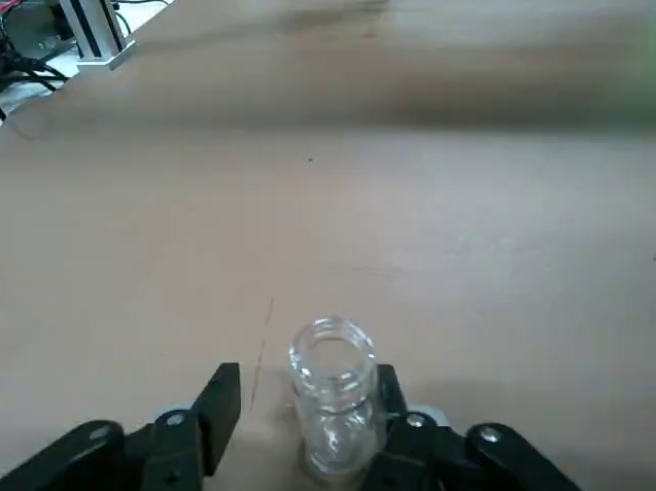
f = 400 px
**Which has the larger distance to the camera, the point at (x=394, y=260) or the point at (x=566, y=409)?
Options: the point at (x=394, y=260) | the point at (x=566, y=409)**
the point at (x=394, y=260)

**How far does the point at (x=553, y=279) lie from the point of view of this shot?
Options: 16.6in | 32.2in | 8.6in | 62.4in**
8.6in

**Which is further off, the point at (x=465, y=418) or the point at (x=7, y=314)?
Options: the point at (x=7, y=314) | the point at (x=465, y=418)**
the point at (x=7, y=314)

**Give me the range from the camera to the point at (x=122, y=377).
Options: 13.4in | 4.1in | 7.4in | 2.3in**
7.4in

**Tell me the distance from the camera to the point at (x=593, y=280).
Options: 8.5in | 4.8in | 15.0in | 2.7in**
8.5in

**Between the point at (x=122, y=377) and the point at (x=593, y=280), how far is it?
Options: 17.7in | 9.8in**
9.8in

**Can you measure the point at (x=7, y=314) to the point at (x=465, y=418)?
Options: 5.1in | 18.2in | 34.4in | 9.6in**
9.6in

